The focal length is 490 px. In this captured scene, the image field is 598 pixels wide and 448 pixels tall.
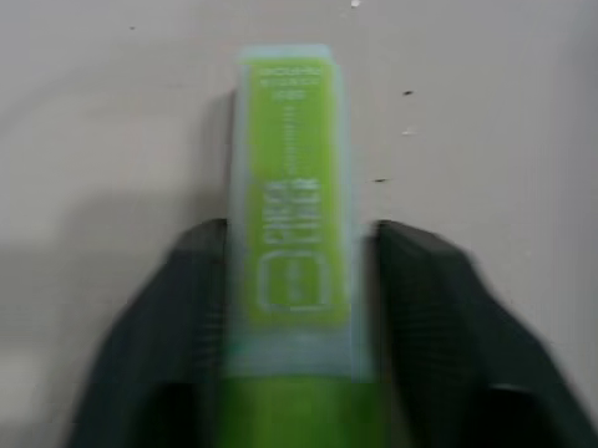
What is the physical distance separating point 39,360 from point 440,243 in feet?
0.263

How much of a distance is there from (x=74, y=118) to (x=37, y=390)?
2.57 inches

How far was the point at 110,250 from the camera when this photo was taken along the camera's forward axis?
103 mm

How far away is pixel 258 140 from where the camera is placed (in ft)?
0.342

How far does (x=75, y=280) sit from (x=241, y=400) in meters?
0.048

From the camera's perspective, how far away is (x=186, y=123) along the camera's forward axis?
116mm

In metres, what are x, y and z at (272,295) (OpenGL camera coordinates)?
(-0.005, -0.012, -0.085)

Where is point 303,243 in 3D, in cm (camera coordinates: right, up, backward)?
(0.1, -0.3, -9.0)

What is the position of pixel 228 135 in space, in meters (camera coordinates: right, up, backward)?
(-0.016, 0.021, -0.113)

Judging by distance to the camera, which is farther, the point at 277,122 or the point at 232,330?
the point at 277,122

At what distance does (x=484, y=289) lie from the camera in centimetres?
7.8

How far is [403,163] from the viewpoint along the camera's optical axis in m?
0.105

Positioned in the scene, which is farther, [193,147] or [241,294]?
[193,147]

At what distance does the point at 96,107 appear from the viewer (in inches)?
4.77

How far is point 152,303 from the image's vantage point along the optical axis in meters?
0.071

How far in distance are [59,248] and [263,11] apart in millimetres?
81

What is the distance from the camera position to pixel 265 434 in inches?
2.95

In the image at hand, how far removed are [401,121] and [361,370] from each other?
0.057 meters

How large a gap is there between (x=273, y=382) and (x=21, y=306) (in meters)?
0.058

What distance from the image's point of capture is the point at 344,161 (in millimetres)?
103

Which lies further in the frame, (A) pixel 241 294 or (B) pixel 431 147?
(B) pixel 431 147
